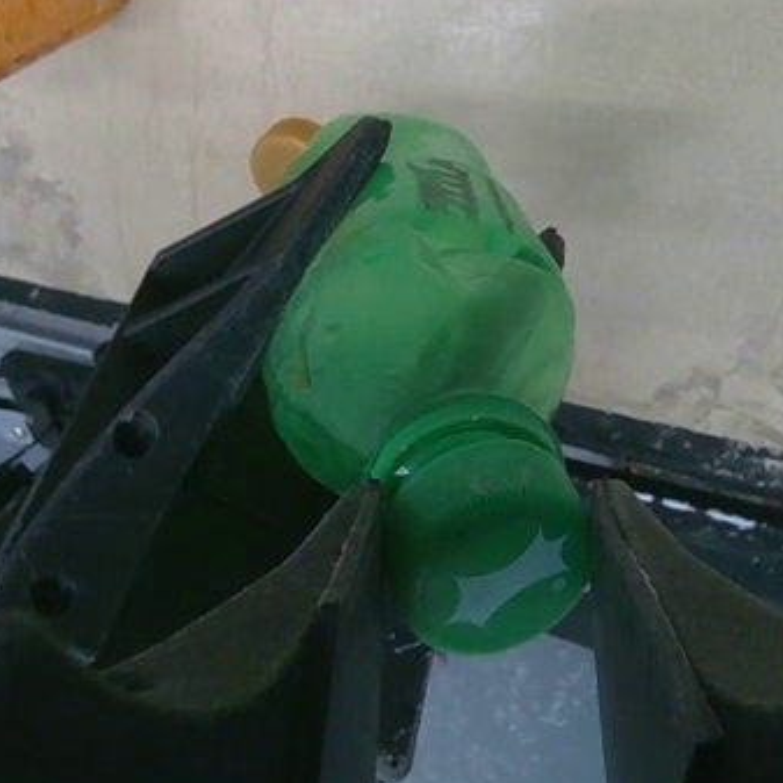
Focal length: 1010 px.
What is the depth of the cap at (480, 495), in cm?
14.7
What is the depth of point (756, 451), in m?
0.384
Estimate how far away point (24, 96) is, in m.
0.443
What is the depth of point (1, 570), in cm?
18.5
